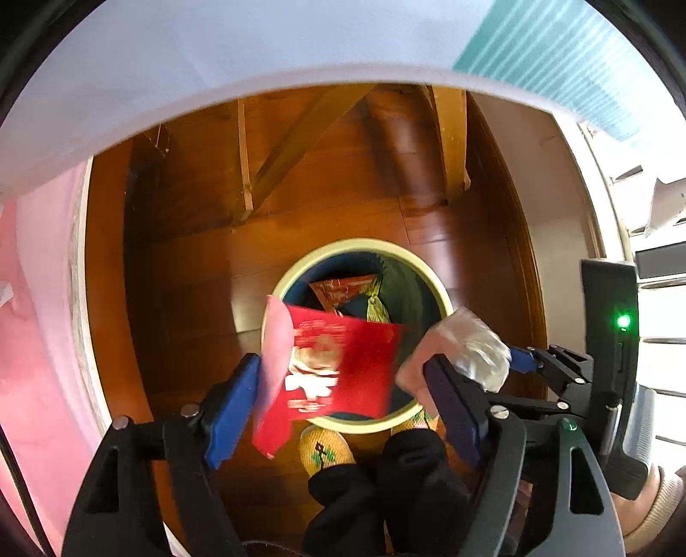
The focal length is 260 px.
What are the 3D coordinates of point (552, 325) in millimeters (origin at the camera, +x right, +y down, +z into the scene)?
(529, 90, 504)

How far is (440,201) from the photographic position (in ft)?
1.986

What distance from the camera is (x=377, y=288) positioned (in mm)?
452

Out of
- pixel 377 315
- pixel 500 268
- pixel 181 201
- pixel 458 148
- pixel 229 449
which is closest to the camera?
pixel 229 449

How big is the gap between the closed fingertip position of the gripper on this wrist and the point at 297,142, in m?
0.269

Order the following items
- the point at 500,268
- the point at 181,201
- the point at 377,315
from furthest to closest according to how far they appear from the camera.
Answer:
the point at 500,268 > the point at 181,201 > the point at 377,315

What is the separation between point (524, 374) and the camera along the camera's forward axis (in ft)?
1.968

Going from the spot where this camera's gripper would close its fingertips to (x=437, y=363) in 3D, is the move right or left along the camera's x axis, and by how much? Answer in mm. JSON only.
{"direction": "right", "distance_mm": 40}

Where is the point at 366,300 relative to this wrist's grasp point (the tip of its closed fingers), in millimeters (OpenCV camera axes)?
(43, -17, 334)

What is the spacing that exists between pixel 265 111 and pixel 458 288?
0.683 metres

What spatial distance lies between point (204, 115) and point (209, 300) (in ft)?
1.735

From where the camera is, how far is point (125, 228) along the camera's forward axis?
19.90 inches

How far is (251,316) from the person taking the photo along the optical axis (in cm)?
53.5

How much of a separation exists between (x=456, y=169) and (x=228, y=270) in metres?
0.491

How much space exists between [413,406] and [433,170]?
0.573 metres

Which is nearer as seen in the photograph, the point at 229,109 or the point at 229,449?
the point at 229,449

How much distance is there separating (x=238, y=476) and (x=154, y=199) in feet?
2.396

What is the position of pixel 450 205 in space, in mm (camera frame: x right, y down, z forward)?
(277, -214, 608)

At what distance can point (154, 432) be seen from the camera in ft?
0.199

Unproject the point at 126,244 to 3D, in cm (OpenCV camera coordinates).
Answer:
(-55.3, -11.8, 50.3)

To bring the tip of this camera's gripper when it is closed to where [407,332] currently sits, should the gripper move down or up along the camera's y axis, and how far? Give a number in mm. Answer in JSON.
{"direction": "down", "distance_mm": 36}

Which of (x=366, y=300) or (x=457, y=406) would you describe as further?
(x=366, y=300)

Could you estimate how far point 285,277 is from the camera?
0.302 meters

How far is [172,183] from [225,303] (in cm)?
34.9

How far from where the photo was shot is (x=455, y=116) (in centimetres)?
23.2

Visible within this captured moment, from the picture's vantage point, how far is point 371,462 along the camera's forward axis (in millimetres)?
536

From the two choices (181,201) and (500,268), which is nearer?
(181,201)
